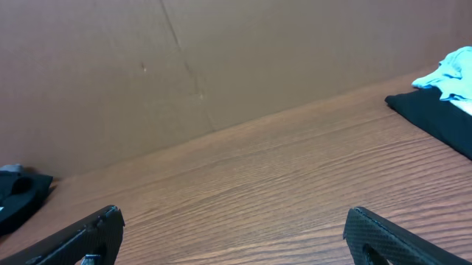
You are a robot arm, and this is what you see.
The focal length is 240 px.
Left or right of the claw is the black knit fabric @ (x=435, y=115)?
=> Right.
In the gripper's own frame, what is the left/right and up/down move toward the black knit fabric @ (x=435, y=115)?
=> Right 0.328 metres / down 0.065 metres.
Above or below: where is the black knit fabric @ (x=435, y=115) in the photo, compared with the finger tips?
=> Above.
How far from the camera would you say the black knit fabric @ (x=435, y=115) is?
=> 0.387 metres.
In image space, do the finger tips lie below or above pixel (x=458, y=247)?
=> Above.
